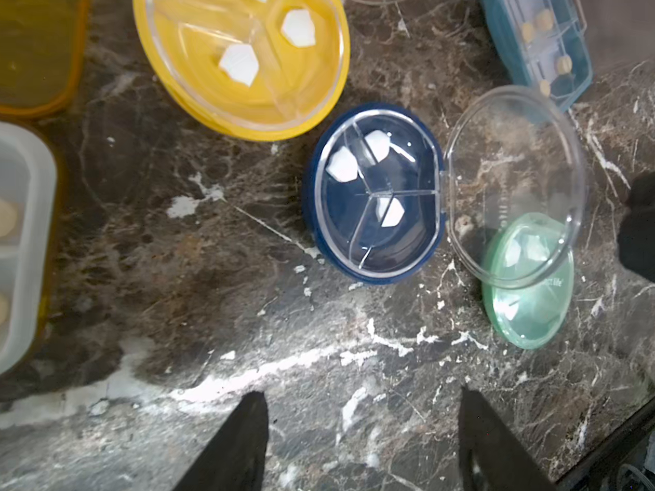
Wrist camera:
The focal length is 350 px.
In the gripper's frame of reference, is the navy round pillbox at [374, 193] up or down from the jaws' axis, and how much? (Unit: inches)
Up by 1.0in.
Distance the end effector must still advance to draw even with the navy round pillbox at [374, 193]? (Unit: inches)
Around 3.3in.
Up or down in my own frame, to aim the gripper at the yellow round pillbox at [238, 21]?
Up.
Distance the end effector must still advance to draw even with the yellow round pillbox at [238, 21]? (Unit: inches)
Around 3.4in.
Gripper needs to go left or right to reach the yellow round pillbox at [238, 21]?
Left.
